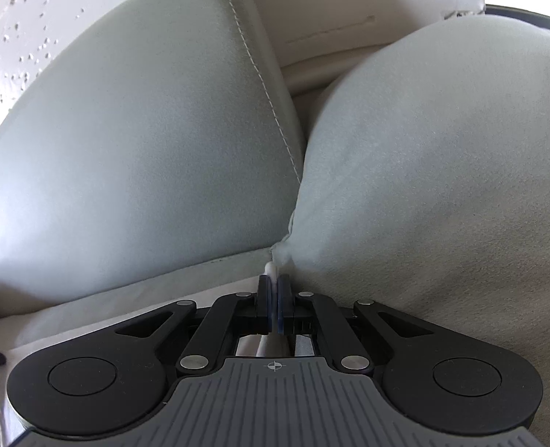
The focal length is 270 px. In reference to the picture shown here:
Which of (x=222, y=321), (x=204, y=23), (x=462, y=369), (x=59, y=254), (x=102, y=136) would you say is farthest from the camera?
(x=59, y=254)

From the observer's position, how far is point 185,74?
0.120 metres

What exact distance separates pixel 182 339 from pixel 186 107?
11.3cm

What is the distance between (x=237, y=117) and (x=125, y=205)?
0.306 ft

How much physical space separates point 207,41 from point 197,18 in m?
0.016

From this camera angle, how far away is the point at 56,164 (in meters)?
0.143

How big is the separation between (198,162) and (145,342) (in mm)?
107

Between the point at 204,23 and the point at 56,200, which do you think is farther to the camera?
the point at 56,200

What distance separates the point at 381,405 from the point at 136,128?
163mm

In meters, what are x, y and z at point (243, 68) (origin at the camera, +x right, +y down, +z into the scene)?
(-0.016, -0.079, 0.120)

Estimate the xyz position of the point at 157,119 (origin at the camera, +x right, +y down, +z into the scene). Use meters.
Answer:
(-0.065, -0.057, 0.130)

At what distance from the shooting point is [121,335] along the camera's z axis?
62 mm

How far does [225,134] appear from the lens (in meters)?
0.138

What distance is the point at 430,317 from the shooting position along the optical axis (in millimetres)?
87

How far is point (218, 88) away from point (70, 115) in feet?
0.355

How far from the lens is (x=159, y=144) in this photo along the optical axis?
0.452ft

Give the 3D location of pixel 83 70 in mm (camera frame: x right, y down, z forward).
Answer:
(-124, -100, 119)

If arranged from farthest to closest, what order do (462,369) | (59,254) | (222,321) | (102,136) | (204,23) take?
(59,254)
(102,136)
(204,23)
(222,321)
(462,369)

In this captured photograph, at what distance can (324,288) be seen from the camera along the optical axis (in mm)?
123

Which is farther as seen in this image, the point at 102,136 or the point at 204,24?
the point at 102,136

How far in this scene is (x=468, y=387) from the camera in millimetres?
41

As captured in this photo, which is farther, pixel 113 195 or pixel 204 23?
pixel 113 195

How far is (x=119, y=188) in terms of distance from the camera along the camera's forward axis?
0.494 feet
